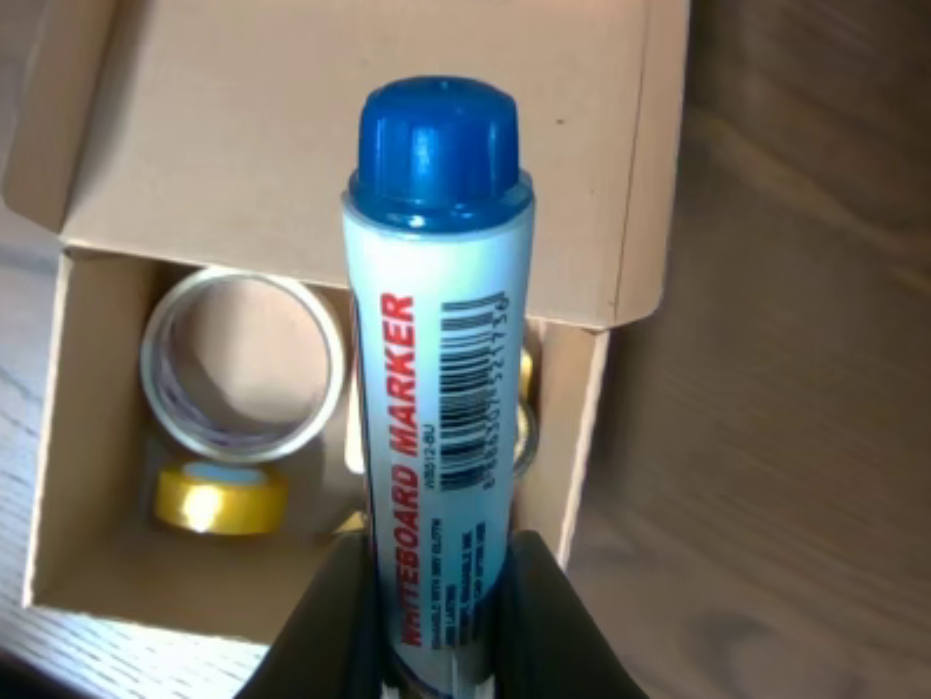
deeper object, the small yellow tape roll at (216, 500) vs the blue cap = The small yellow tape roll.
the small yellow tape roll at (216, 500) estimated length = 0.055 m.
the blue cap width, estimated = 0.012 m.
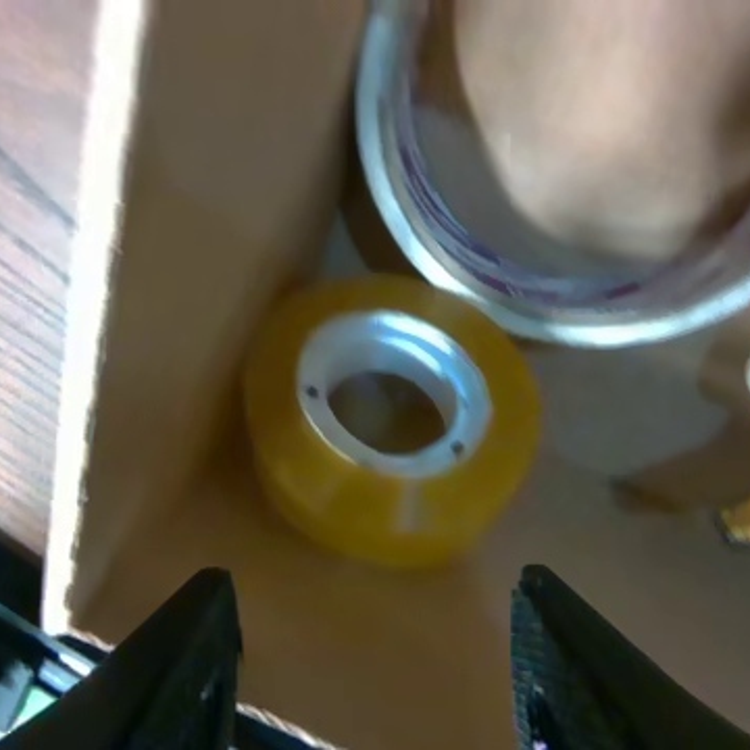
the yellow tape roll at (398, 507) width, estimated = 0.054 m.
